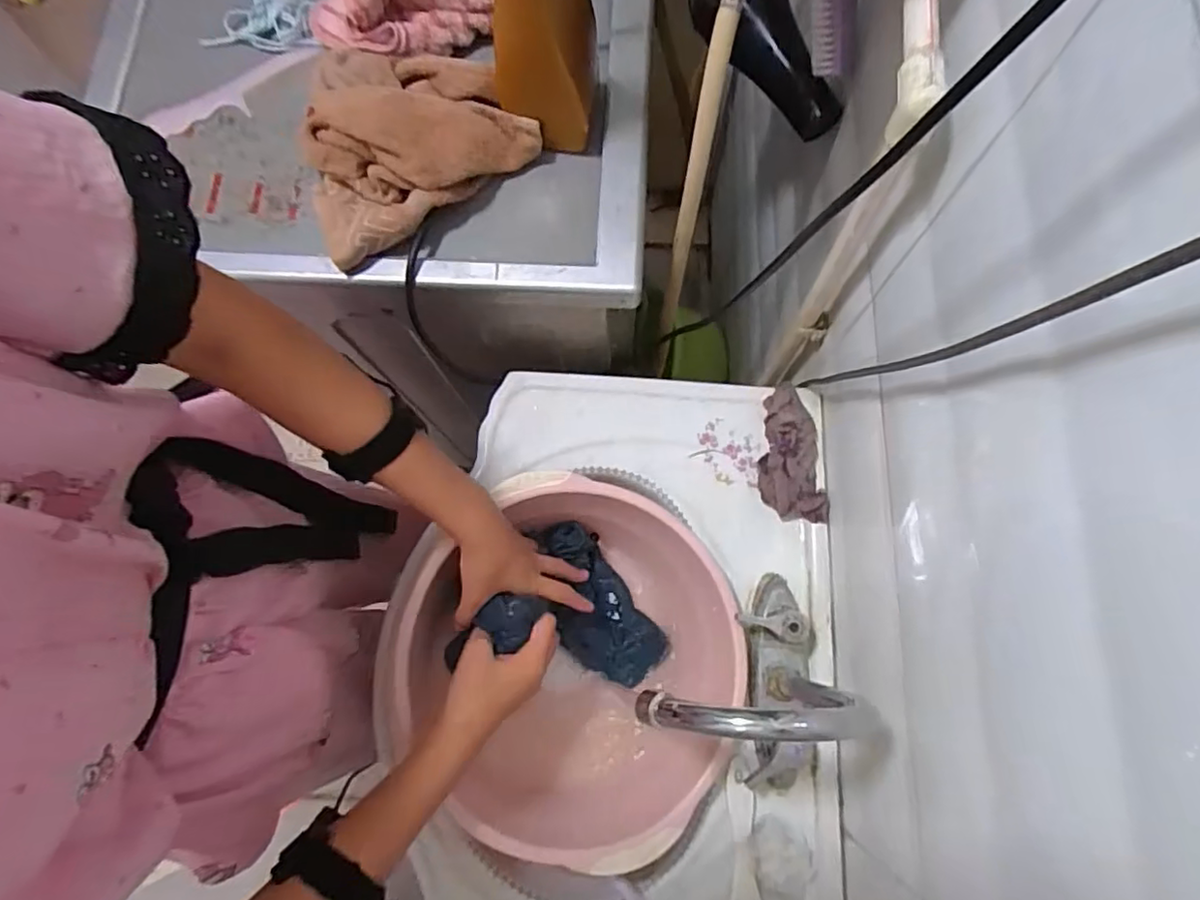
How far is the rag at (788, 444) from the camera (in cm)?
64.3
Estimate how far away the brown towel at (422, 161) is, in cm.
56.8
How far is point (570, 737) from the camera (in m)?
0.54
